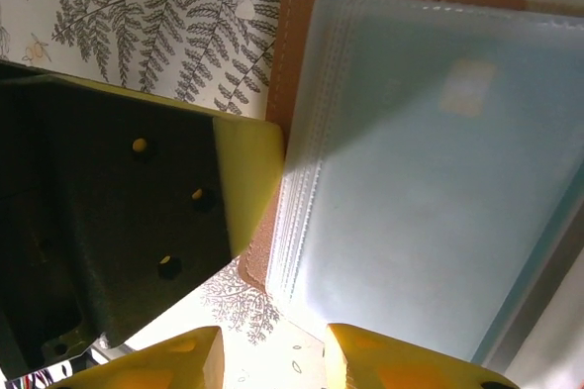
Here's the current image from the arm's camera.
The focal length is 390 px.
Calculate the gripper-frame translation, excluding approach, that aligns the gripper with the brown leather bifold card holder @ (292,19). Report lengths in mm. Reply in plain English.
5 millimeters to the right and 71 millimeters up, roughly.
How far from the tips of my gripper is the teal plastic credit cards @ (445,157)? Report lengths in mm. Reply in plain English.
Estimated at 59 millimeters.
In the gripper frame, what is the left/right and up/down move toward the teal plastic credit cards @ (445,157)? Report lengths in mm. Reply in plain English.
To line the gripper up with the teal plastic credit cards @ (445,157) in its own frame, it should move 38 millimeters to the right and 44 millimeters up.
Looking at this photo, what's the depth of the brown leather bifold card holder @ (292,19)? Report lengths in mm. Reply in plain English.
Roughly 107 millimeters.
